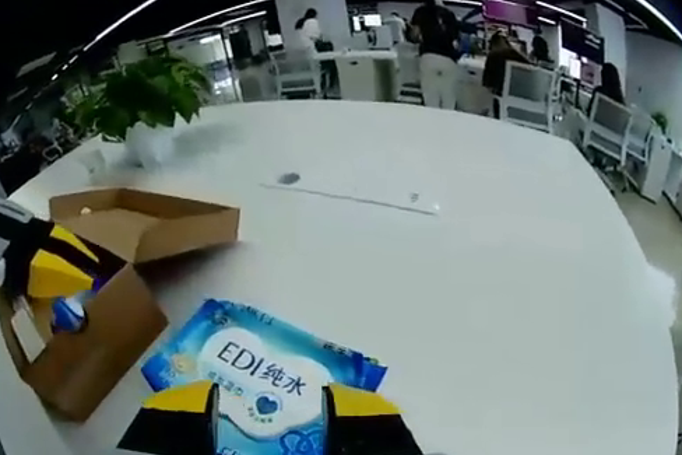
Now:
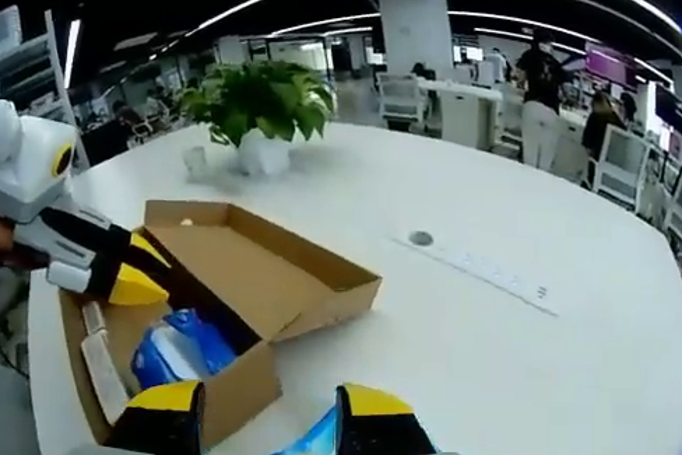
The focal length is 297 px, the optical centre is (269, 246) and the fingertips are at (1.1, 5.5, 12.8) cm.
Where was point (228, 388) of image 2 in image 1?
[105, 311]
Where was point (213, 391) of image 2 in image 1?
[95, 311]
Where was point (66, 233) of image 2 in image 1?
out of view
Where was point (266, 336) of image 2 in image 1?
[130, 261]
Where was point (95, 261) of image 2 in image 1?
[8, 249]
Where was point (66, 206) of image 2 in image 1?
out of view
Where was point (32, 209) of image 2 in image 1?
out of view
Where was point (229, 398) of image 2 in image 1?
[111, 320]
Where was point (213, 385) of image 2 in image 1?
[91, 309]
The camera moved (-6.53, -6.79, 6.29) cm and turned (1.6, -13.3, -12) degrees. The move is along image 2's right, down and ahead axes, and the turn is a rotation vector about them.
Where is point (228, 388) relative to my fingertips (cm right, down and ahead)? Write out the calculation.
In image 1: (105, 311)
Lens distortion: too large to triangulate
Estimated depth ≈ 20.0 cm
Right of the camera ≈ -3.0 cm
Down from the camera ≈ 10.5 cm
Offset = (right, down, depth) − fingertips = (-3.0, 10.5, 20.0) − (1.1, 5.5, 12.8) = (-4.1, 5.0, 7.2) cm
Between the fingers? no
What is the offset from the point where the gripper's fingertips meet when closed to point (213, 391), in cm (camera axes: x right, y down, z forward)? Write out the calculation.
In image 1: (95, 311)
Lens distortion: too large to triangulate
Estimated depth ≈ 19.0 cm
Right of the camera ≈ -4.0 cm
Down from the camera ≈ 10.3 cm
Offset = (right, down, depth) − fingertips = (-4.0, 10.3, 19.0) − (1.1, 5.5, 12.8) = (-5.1, 4.8, 6.2) cm
Between the fingers? no
